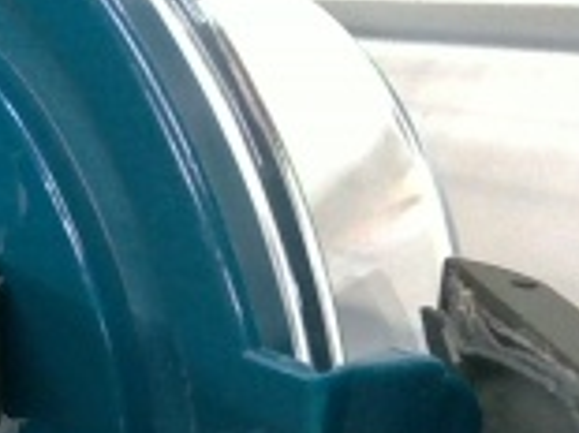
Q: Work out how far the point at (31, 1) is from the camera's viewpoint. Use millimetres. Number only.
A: 79
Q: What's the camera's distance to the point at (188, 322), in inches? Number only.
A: 2.8
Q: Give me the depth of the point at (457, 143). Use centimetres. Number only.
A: 37.9
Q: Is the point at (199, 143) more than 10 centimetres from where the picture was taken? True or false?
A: False
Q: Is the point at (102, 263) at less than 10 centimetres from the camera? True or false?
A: True
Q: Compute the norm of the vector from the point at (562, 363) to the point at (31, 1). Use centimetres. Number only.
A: 6.1
